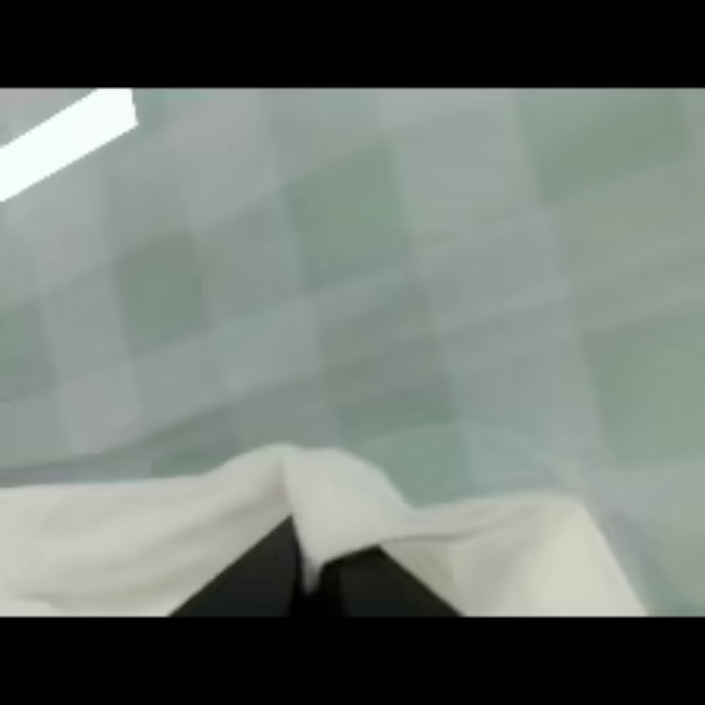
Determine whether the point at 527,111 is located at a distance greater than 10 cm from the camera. Yes.
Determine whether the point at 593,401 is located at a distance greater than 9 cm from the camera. Yes.
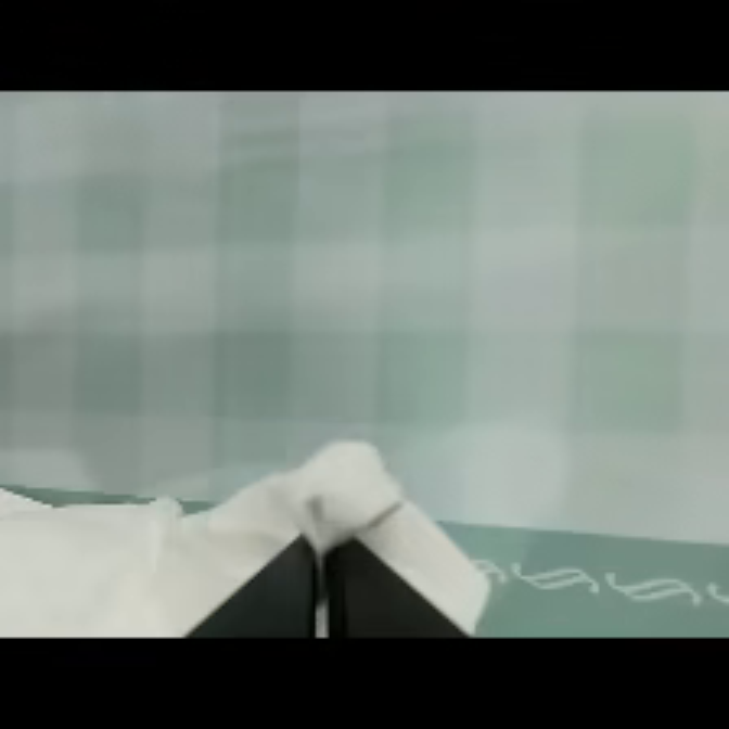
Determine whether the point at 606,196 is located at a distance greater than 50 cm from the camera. No.
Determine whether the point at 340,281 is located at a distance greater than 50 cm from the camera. No.
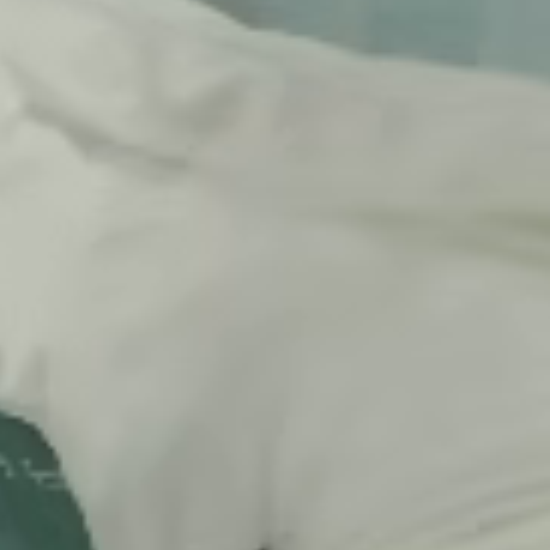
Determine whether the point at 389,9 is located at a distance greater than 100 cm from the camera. No.
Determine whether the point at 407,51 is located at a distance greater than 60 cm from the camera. No.
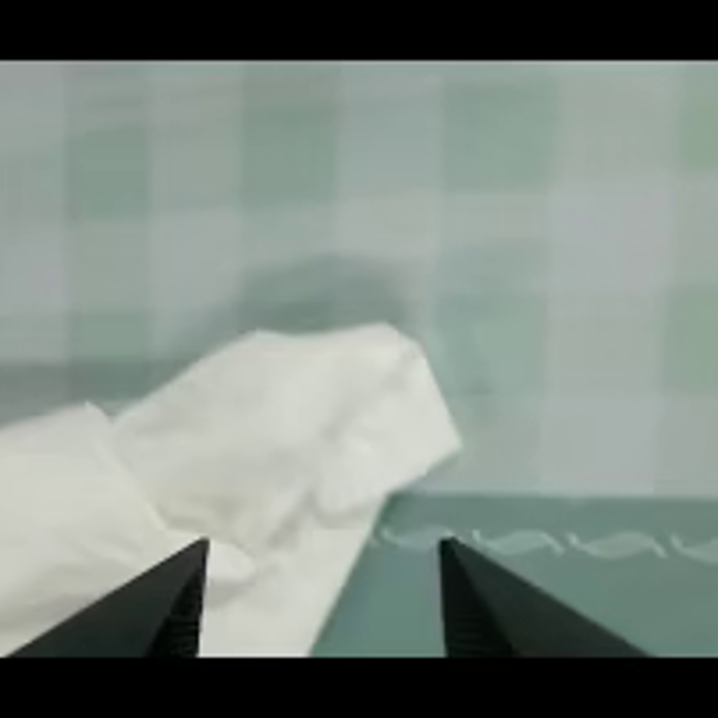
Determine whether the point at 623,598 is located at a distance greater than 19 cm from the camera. Yes.
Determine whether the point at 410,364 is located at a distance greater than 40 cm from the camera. No.
